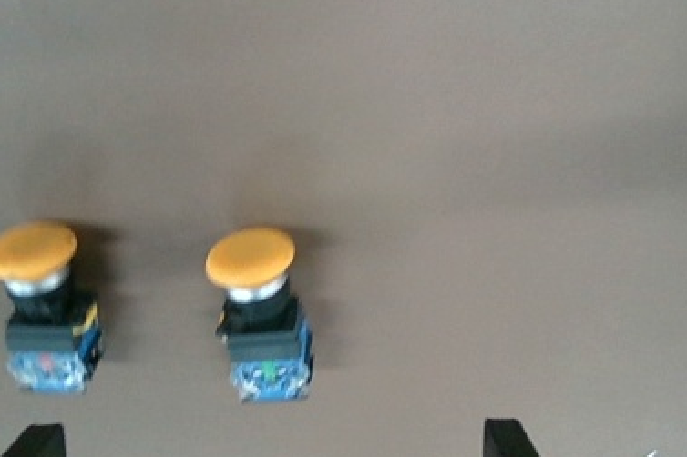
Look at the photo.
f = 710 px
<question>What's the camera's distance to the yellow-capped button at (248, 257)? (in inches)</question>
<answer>about 12.1 in</answer>
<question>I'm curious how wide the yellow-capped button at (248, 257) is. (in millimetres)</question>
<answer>about 38 mm</answer>
